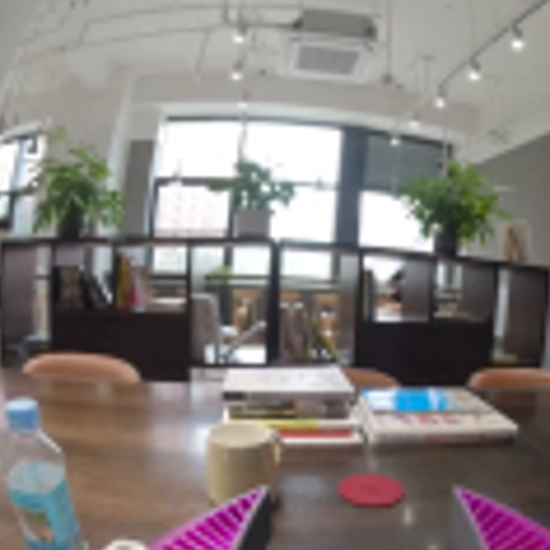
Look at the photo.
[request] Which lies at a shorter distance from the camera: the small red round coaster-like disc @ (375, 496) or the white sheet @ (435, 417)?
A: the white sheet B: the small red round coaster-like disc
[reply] B
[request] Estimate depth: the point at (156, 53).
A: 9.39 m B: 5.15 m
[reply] B
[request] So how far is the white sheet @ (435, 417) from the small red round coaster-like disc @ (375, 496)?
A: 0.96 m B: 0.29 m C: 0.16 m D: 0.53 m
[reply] B
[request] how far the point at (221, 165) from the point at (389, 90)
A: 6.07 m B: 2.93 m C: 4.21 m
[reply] B
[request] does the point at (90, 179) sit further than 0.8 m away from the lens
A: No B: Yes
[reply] B
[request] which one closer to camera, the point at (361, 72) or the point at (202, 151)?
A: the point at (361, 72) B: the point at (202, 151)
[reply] A
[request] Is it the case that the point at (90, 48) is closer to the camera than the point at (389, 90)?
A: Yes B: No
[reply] A
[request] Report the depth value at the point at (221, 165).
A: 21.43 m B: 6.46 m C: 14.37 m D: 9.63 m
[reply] B
